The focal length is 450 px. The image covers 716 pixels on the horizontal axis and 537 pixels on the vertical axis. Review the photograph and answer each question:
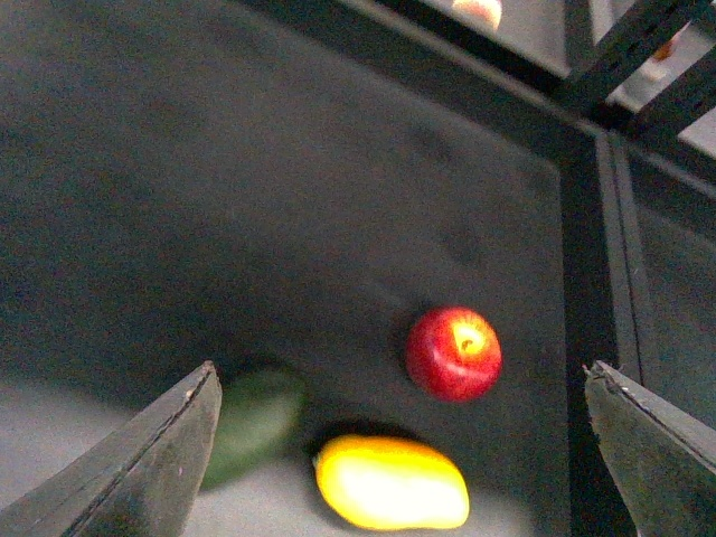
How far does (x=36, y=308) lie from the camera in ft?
1.082

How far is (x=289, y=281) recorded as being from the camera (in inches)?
16.82

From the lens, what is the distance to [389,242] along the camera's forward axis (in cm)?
50.3

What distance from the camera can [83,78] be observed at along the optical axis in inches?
17.29

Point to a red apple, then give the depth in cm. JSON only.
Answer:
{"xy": [453, 352], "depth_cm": 38.2}

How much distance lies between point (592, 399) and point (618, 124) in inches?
28.14

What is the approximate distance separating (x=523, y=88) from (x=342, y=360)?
45.1 centimetres

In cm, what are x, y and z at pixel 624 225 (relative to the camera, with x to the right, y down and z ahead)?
(34.5, -6.3, 57.1)

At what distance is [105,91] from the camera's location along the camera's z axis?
1.453ft

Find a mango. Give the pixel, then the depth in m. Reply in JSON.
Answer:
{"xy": [391, 484], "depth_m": 0.323}

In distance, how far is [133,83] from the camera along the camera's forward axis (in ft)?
1.509

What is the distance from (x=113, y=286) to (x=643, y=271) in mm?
583

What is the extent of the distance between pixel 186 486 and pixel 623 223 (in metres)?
0.625

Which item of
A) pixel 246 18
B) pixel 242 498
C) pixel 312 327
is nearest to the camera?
pixel 242 498

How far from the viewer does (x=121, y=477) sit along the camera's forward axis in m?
0.067

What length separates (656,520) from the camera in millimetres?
79

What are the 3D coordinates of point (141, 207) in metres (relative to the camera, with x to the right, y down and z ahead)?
(-0.196, -0.061, 0.401)

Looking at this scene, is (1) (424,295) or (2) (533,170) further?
(2) (533,170)

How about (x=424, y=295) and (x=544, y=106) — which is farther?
(x=544, y=106)
